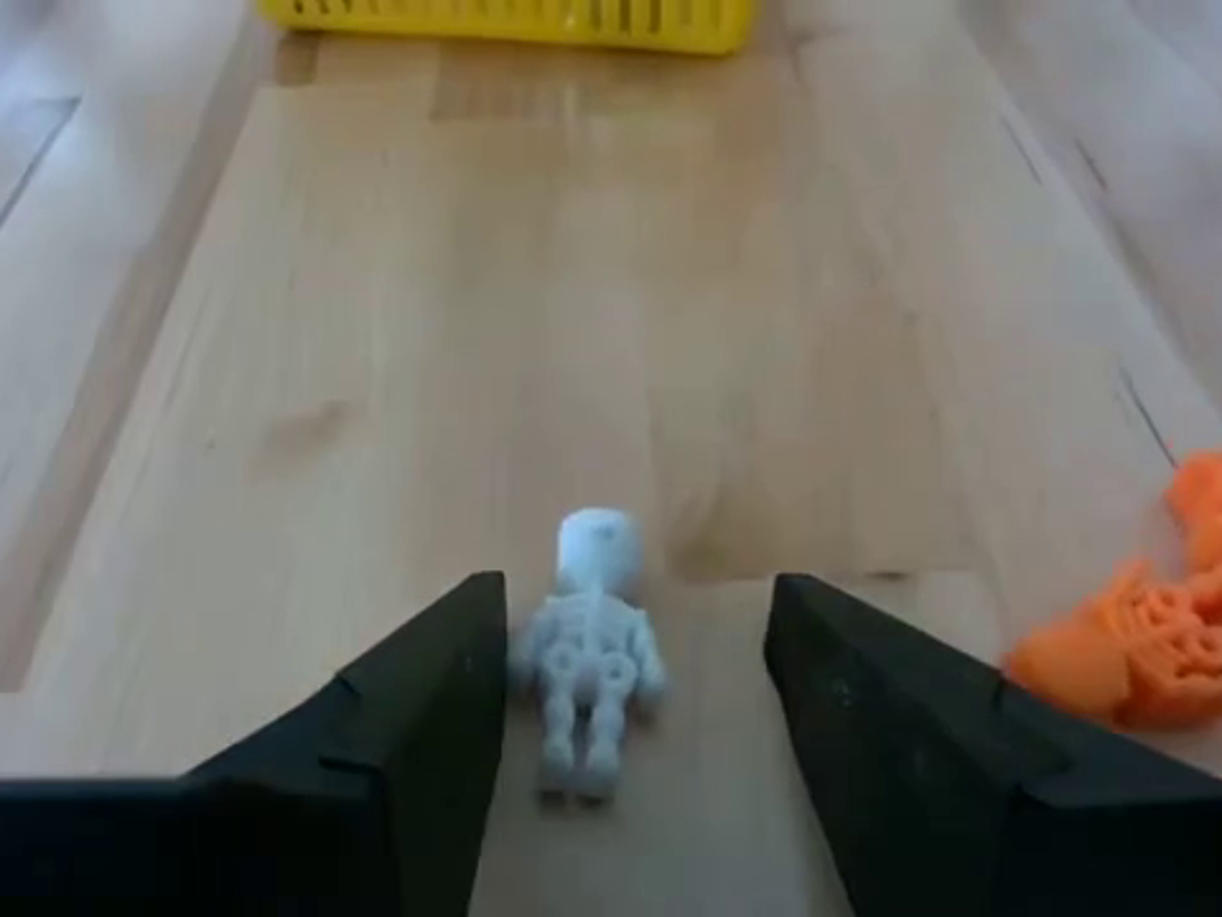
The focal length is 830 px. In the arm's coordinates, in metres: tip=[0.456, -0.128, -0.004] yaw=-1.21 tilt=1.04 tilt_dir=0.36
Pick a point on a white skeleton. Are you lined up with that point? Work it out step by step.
White skeleton: at (589, 653)
Going straight down, the gripper lands at: (646, 610)
Error right in the picture ≈ -0.008 m
Error up in the picture ≈ -0.008 m
Picture right, in the arm's axes = (cos(yaw), sin(yaw)) = (cos(-1.21), sin(-1.21)) = (0.353, -0.936)
Picture up, in the arm's axes = (-sin(yaw), cos(yaw)) = (0.936, 0.353)
Move = error right × picture right + error up × picture up = -0.008 × (0.353, -0.936) + (-0.008) × (0.936, 0.353) = (-0.010, 0.005) m
New position = tip + move = (0.456, -0.128) + (-0.010, 0.005) = (0.446, -0.123) m
Distance to move = √((-0.010)² + 0.005²) = 0.011 m
Lined up (within 0.02 m)? 0.011 < 0.02, so yes
